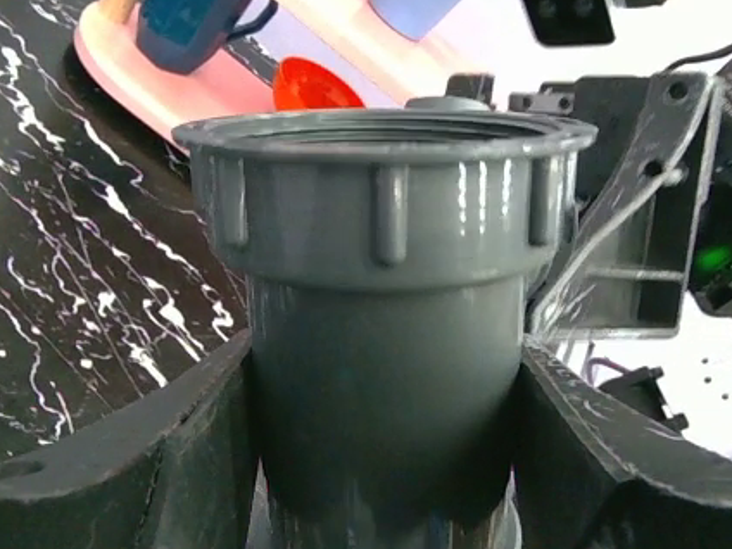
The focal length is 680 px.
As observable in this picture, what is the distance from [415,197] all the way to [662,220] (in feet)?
0.634

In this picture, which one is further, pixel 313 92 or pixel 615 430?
pixel 313 92

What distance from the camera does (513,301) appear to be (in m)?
0.112

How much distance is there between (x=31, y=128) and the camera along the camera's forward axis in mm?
530

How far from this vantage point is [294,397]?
0.367 ft

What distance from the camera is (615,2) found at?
0.281 meters

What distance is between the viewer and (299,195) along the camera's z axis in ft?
0.315

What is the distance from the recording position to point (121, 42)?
2.046 feet

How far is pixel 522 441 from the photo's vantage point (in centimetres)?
12.4

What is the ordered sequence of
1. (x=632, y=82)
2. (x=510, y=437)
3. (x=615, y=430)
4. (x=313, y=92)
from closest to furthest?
(x=615, y=430) → (x=510, y=437) → (x=632, y=82) → (x=313, y=92)

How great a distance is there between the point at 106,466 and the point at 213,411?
0.028 metres

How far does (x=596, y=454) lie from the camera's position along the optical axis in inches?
3.26

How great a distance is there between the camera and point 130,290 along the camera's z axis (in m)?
0.489

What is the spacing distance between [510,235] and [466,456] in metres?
0.038

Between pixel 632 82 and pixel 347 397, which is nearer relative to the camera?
pixel 347 397

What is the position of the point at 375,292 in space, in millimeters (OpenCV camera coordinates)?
(1, 3, 100)

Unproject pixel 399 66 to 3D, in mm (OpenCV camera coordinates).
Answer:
(27, -168, 540)

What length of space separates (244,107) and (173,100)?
0.278ft

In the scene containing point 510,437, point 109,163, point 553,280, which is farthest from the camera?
point 109,163

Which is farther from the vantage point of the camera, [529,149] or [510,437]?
[510,437]

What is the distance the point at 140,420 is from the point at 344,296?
0.111 feet

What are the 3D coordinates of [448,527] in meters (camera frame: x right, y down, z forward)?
(0.014, 0.043, 0.114)

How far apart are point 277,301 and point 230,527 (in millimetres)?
41
